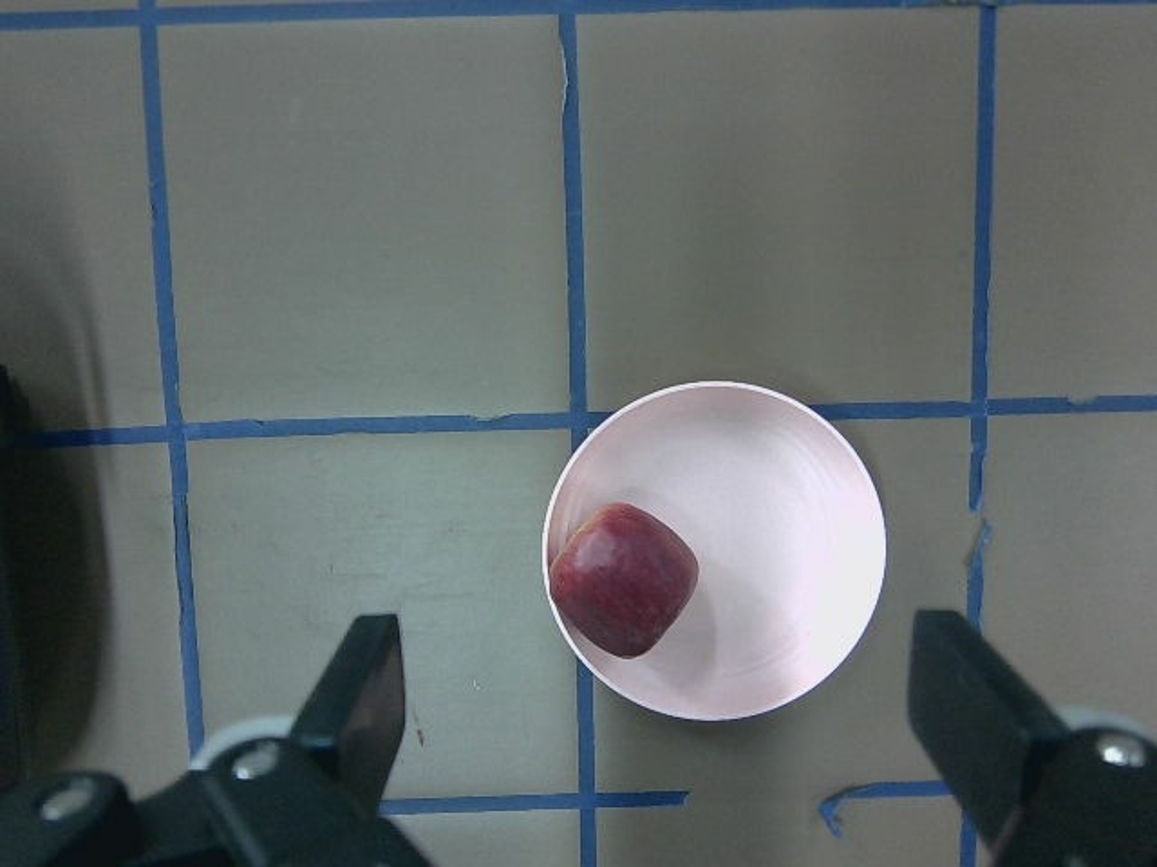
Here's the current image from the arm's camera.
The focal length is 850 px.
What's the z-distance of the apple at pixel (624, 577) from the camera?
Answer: around 17.0 inches
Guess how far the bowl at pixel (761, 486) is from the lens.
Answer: around 19.8 inches
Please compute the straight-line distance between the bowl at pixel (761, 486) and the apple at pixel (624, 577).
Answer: around 4.6 inches
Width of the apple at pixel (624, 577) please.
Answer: around 2.7 inches
